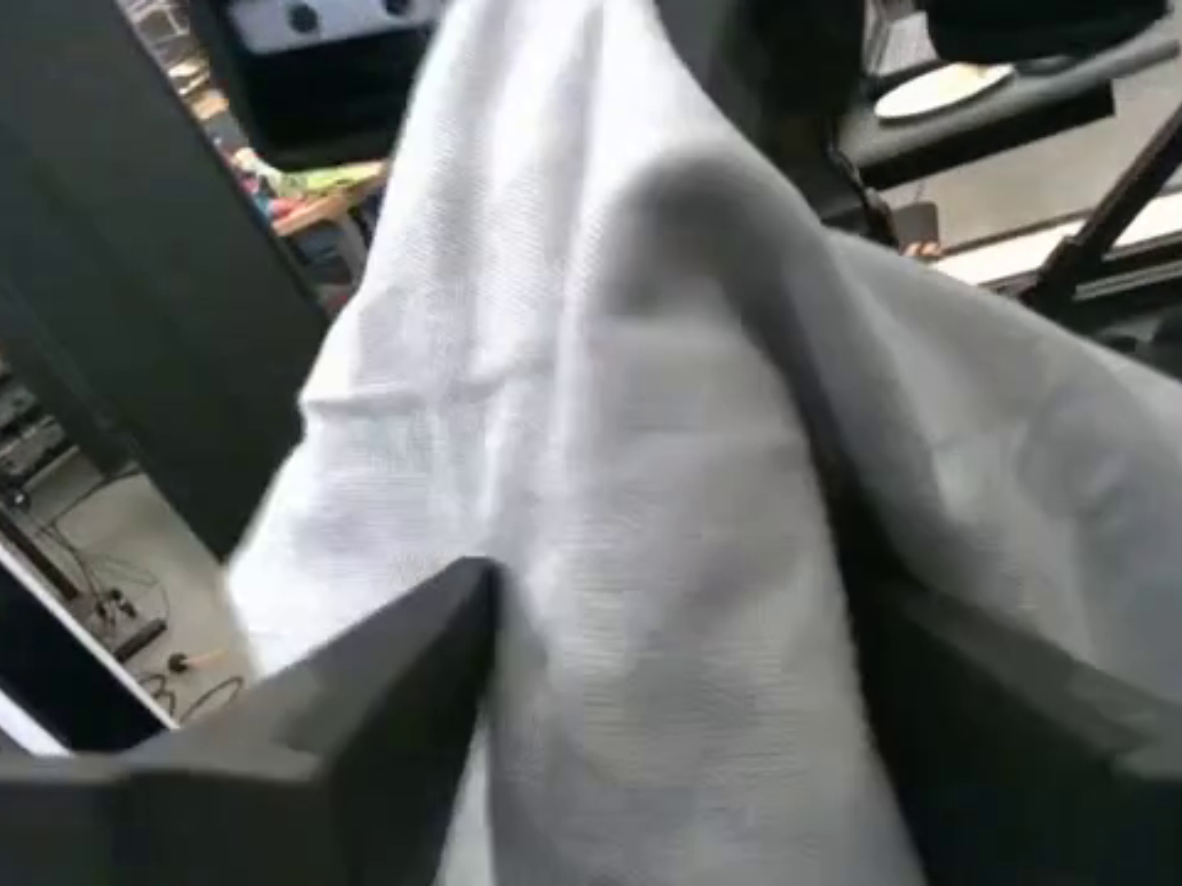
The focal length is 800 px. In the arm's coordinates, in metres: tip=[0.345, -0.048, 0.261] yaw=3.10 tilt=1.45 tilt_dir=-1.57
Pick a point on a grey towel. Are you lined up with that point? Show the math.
Grey towel: pixel (634, 493)
Spot straight below the gripper: (664, 589)
Offset right in the picture ~ 0.003 m
Offset up in the picture ~ -0.011 m (measured parallel to the ground, though from here the point appears above the landing spot)
Picture right, in the arm's axes = (cos(yaw), sin(yaw)) = (cos(3.10), sin(3.10)) = (-0.999, 0.042)
Picture up, in the arm's axes = (-sin(yaw), cos(yaw)) = (-0.042, -0.999)
Move = offset right * picture right + offset up * picture up = 0.003 * (-0.999, 0.042) + (-0.011) * (-0.042, -0.999) = (-0.003, 0.011) m
Goal = tip + move = (0.345, -0.048) + (-0.003, 0.011) = (0.342, -0.037) m
Length of the move = sqrt((-0.003)**2 + 0.011**2) = 0.011 m
Lined up (within 0.02 m)? 0.011 < 0.02, so yes
